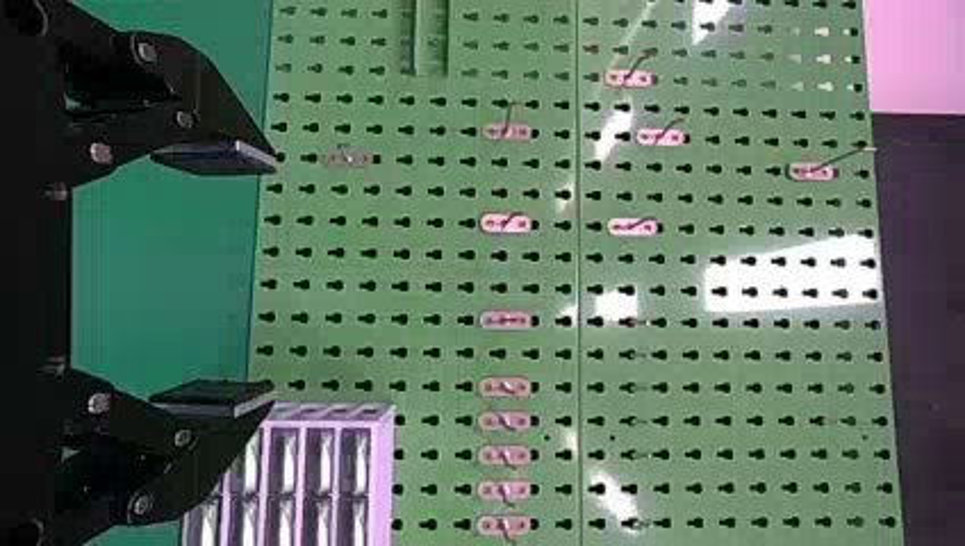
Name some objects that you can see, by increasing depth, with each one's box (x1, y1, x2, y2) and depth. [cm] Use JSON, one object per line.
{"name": "purple plastic storage rack", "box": [182, 403, 394, 546], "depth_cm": 56.8}
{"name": "pink pegboard hook", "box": [478, 480, 530, 507], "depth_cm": 72.1}
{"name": "pink pegboard hook", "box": [478, 446, 533, 469], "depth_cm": 72.5}
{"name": "pink pegboard hook", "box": [478, 412, 533, 432], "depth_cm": 73.2}
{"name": "pink pegboard hook", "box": [478, 378, 533, 398], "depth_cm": 73.8}
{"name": "pink pegboard hook", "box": [480, 312, 535, 330], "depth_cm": 75.0}
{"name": "green metal pegboard", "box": [250, 0, 901, 546], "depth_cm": 76.1}
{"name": "pink pegboard hook", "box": [480, 212, 533, 234], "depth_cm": 76.6}
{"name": "pink pegboard hook", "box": [608, 218, 660, 237], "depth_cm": 77.5}
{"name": "pink pegboard hook", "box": [482, 123, 535, 141], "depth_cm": 78.6}
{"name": "pink pegboard hook", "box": [637, 127, 687, 146], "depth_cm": 79.4}
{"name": "pink pegboard hook", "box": [787, 164, 838, 182], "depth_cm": 79.6}
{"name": "pink pegboard hook", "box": [603, 68, 655, 89], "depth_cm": 80.4}

